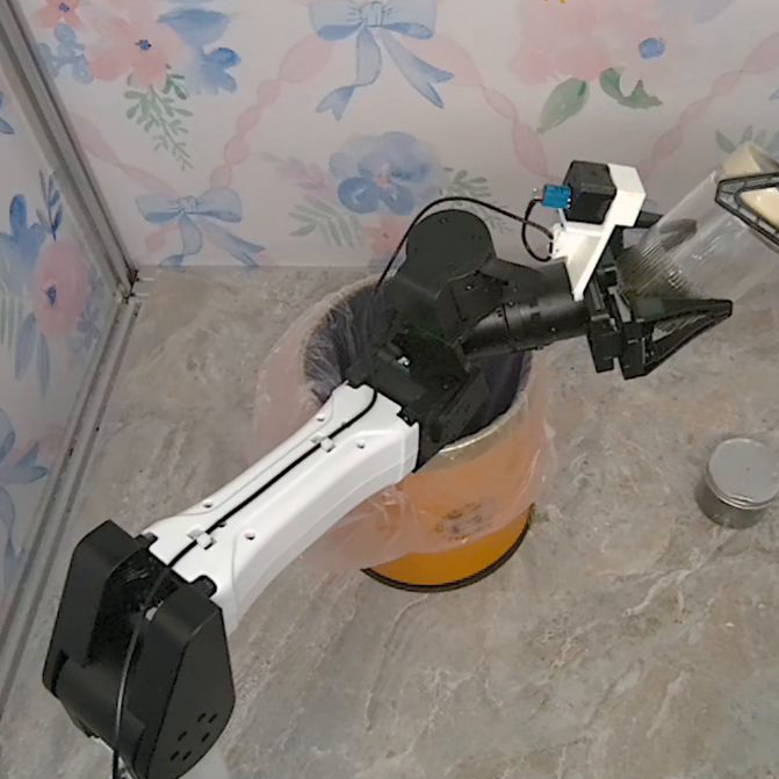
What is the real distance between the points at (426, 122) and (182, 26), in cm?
29.9
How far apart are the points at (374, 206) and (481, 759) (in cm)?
70.8
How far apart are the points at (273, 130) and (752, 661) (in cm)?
83.2
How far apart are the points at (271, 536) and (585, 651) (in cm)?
49.8
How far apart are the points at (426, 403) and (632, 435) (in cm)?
53.5
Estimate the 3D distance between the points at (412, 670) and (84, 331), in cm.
66.3
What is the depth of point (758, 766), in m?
0.83
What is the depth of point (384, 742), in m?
0.84
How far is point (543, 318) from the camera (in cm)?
61.7
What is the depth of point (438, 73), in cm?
103.5
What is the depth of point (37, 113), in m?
1.02
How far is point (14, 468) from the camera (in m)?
1.00
